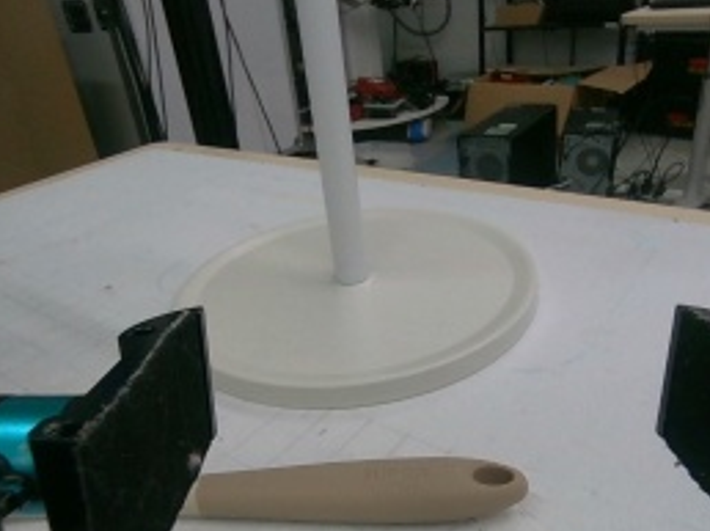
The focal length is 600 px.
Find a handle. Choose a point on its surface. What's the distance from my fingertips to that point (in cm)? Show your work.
Where the fingertips would meet: at (421, 353), depth: about 11.2 cm
Handle: at (427, 491), depth: about 20.1 cm
Forward = object depth - fingertip depth = 20.1 - 11.2 = 8.9 cm
Right of the fingertips: about 0.9 cm
Down from the fingertips: about 5.2 cm
Straight-line distance = sqrt(forward^2 + right^2 + down^2) = sqrt(8.9^2 + 0.9^2 + 5.2^2) = 10.3 cm
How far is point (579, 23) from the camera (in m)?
2.843
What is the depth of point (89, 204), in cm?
55.9
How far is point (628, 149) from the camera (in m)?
2.424
